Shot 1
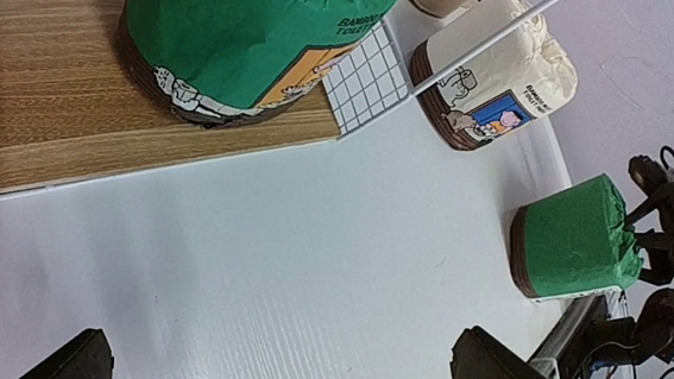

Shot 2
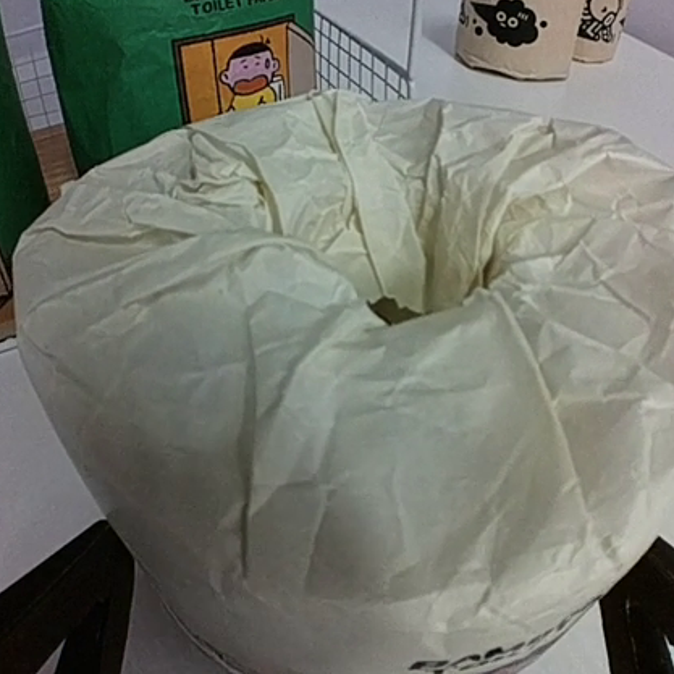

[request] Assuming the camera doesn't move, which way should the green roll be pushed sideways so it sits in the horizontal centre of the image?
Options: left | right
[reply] right
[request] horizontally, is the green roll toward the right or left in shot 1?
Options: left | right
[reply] right
